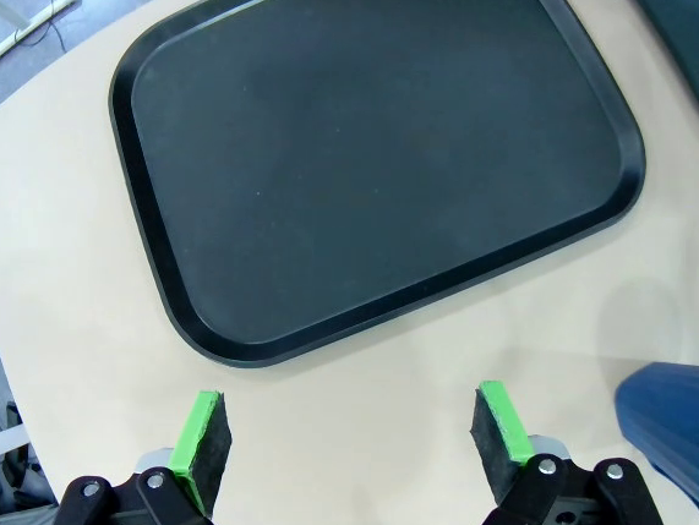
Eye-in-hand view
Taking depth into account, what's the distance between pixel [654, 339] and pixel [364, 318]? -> around 21.2 centimeters
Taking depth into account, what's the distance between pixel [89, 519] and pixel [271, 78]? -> around 28.1 centimeters
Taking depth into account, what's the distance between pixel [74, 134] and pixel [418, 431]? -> around 34.2 centimeters
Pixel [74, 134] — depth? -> around 29.9 centimeters
